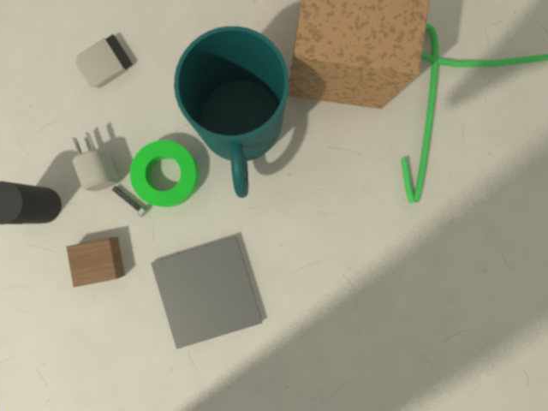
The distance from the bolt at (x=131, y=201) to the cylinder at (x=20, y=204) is 9.0 centimeters.
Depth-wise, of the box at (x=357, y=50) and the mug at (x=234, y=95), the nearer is the box.
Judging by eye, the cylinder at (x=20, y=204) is 30.6 centimeters from the camera.
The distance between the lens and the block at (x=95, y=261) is 34.5 centimeters.
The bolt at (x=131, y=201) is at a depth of 36.3 centimeters.
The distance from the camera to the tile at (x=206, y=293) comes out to 36.0 centimeters.
